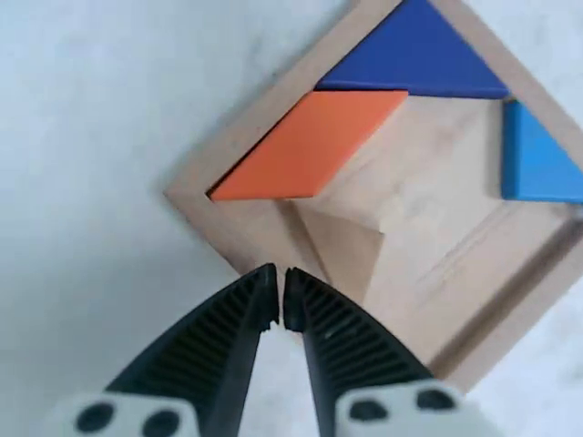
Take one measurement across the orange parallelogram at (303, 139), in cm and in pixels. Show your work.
Real size ≈ 2.7 cm
Edges: (282, 118), (336, 173)
Apparent size = √((336 - 282)² + (173 - 118)²) = 77 px
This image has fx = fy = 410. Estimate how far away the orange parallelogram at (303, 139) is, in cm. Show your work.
Depth = focal length × real size / apparent size = 410 × 2.7 / 77 = 14.4 cm
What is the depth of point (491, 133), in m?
0.157
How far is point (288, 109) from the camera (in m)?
0.146
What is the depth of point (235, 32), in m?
0.153
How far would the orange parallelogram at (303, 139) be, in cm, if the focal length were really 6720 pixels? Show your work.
Depth = focal length × real size / apparent size = 6720 × 2.7 / 77 = 235.6 cm
